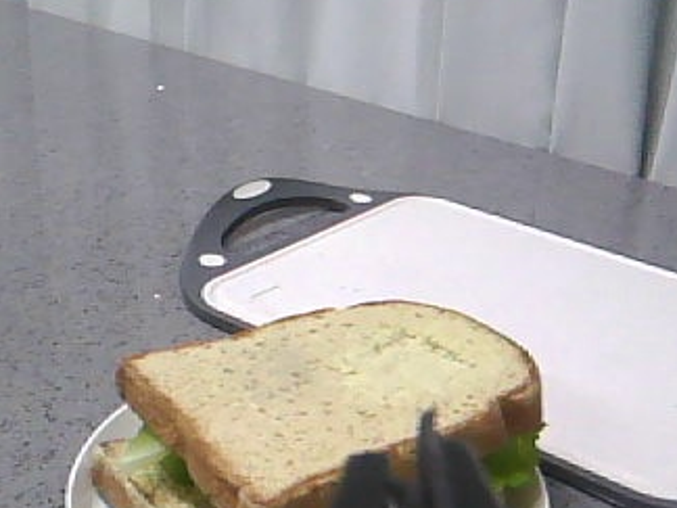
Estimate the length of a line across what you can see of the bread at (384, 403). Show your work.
Physical span ≈ 13.8 cm
Edges: (179, 453), (535, 367)
Span in the image = √((535 - 179)² + (453 - 367)²) = 366 px
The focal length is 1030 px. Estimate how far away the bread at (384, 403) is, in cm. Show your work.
Distance from the camera = focal length · physical span / span in the image = 1030 · 13.8 / 366 = 38.8 cm
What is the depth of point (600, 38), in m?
0.822
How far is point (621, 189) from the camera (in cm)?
81.3
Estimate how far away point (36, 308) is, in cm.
54.9
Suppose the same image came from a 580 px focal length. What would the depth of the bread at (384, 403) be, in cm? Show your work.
Distance from the camera = focal length · physical span / span in the image = 580 · 13.8 / 366 = 21.9 cm
